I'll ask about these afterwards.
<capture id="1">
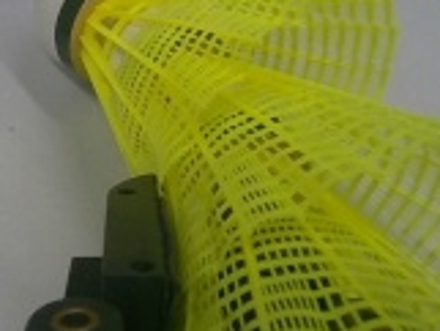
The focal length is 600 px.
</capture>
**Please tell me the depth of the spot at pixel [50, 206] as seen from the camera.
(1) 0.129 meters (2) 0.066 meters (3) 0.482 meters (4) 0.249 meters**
1

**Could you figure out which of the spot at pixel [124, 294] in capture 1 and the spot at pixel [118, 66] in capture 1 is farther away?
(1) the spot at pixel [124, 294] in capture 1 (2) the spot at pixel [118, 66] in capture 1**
2

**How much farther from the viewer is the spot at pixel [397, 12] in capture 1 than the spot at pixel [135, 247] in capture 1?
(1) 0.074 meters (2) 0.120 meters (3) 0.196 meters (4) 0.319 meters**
2

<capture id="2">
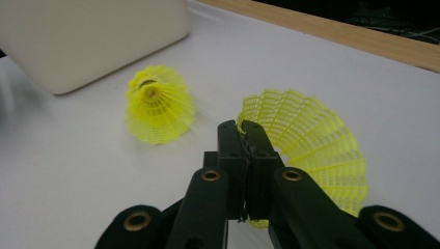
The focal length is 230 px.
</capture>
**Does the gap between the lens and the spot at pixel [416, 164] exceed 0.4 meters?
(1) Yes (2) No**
2

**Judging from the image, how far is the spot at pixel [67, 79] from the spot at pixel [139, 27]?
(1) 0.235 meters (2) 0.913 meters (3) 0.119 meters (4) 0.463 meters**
3

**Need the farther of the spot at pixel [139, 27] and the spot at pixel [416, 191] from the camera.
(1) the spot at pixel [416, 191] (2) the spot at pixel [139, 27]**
2

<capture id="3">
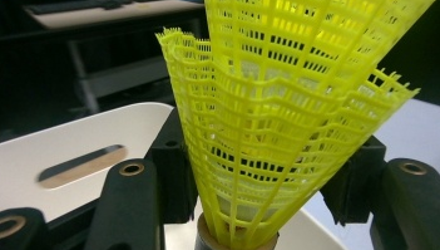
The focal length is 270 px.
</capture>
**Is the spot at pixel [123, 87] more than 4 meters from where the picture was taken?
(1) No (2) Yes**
1

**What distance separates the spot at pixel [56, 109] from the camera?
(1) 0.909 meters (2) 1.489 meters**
2

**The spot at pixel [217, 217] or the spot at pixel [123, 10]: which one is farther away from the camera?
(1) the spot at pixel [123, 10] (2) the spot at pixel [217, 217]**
1

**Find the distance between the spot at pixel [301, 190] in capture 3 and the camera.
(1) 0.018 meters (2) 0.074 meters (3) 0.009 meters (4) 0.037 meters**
2

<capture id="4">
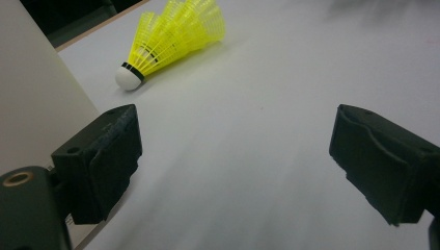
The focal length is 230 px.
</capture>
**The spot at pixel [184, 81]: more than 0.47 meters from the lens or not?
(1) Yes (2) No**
2

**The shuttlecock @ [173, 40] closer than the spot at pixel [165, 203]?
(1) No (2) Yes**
1

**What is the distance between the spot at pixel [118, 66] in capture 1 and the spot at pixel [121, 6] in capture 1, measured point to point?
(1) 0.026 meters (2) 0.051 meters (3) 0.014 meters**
3

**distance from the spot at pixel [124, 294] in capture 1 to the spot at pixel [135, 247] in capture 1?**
0.008 meters.

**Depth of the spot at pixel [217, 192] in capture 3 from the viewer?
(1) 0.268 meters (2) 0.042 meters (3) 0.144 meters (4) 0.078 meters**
4

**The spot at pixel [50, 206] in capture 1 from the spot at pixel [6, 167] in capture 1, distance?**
0.014 meters.

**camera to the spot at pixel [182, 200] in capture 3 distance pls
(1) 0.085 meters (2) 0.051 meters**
1

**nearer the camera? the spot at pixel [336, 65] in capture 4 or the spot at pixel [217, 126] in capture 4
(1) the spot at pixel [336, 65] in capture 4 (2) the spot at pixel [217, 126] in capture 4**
2

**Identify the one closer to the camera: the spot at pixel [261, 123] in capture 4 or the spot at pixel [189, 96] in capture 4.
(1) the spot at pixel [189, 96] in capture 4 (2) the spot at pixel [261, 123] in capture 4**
2

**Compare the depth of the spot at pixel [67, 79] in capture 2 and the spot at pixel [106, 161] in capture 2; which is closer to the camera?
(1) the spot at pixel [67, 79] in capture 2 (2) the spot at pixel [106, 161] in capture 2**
2

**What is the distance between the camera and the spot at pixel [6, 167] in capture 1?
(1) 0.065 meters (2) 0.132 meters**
2

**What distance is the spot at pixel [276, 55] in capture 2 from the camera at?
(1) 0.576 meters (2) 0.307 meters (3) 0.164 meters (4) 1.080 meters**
2

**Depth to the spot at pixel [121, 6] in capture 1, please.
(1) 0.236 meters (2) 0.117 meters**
2

